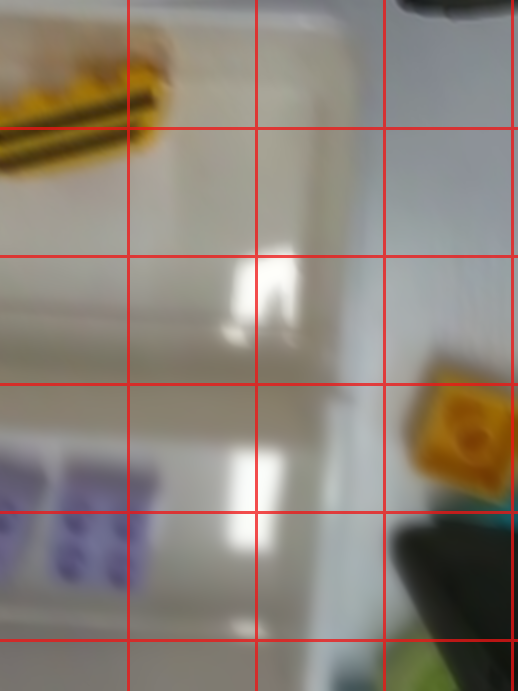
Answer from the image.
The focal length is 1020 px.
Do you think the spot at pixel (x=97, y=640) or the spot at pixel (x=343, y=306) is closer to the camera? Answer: The spot at pixel (x=343, y=306)
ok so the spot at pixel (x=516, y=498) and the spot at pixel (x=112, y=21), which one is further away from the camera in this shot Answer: The spot at pixel (x=516, y=498)
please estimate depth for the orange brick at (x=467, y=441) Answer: 33.5 cm
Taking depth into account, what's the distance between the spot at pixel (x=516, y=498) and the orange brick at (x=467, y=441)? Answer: 2.5 cm
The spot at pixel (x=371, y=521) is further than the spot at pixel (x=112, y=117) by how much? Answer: 6.1 cm
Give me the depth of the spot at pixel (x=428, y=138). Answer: 32.6 cm
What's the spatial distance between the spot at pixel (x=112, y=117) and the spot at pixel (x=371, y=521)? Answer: 16.3 cm
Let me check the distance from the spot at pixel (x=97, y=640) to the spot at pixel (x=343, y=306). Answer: 16.4 cm
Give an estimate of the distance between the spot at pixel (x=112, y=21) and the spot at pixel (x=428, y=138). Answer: 12.6 cm
